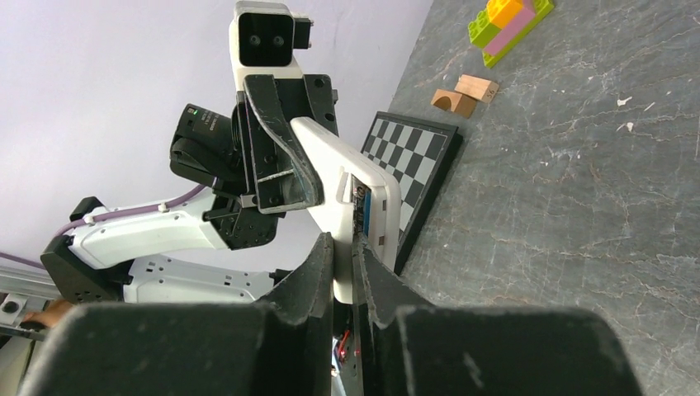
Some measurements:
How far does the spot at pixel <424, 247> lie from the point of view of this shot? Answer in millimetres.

476 mm

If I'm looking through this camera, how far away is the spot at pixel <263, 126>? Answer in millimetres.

238 mm

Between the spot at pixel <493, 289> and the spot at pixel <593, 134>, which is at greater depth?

the spot at pixel <493, 289>

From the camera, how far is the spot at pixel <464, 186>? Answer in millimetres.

440 mm

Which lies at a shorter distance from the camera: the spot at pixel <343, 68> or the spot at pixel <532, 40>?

the spot at pixel <532, 40>

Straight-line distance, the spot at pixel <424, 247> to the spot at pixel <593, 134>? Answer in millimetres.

237 mm

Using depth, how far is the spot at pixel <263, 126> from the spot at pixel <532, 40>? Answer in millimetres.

346 mm

